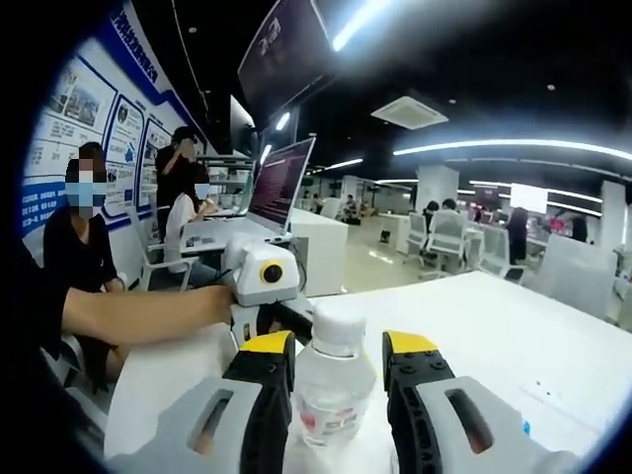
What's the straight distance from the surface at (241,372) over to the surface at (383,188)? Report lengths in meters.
About 5.43 meters

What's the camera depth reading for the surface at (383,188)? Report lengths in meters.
About 5.17 meters

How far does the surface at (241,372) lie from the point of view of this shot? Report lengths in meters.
About 0.07 meters

